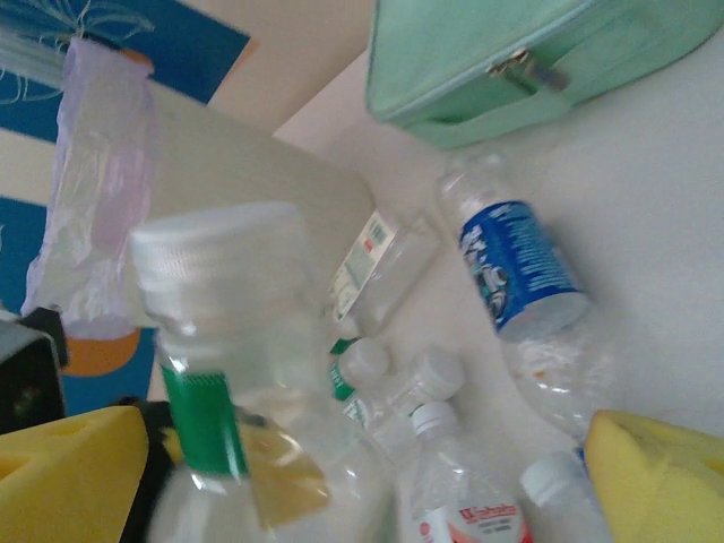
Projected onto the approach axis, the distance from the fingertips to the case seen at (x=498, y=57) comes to 23.9 cm.
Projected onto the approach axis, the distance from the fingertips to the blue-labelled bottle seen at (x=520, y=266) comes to 17.3 cm.
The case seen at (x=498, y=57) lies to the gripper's right.
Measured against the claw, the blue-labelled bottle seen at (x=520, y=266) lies right.
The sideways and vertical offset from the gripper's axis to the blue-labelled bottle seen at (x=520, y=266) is 9.4 cm right and 4.5 cm down.
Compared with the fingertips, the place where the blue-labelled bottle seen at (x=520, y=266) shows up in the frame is higher.
